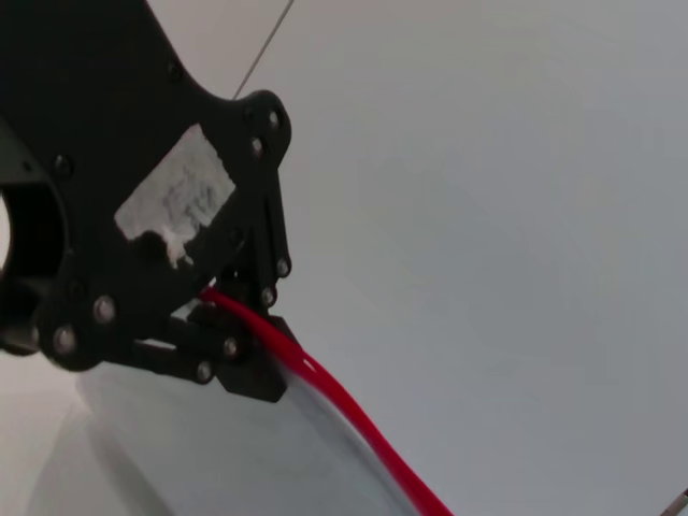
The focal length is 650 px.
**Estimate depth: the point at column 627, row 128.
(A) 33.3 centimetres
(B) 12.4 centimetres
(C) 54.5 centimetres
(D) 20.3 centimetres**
A

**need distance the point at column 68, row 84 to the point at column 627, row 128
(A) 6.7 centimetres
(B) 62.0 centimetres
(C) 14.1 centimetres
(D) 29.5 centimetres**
D

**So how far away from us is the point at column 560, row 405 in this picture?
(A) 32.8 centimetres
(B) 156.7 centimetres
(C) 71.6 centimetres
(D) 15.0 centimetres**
A

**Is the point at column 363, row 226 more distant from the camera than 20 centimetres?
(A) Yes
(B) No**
A

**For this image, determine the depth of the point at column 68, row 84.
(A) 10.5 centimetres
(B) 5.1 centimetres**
A

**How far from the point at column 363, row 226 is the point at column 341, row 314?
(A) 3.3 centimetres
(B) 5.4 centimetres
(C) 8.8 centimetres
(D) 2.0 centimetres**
B

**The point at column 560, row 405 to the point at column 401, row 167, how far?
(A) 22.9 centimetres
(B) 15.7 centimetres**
B

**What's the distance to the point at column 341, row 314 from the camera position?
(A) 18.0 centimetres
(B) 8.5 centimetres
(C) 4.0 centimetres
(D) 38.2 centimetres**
D

